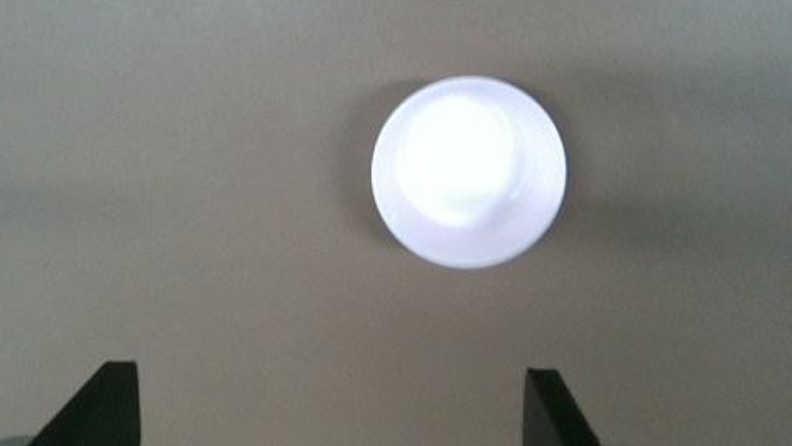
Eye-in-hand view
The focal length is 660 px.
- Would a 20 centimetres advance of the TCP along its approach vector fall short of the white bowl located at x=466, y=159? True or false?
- True.
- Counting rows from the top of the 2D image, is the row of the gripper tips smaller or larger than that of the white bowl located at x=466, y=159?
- The row number is larger for the gripper tips.
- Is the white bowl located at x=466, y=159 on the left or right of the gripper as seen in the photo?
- For the white bowl located at x=466, y=159, it's right.
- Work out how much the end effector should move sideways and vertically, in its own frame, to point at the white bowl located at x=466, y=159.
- The gripper should go 7.3 centimetres to the right and 3.6 centimetres up.
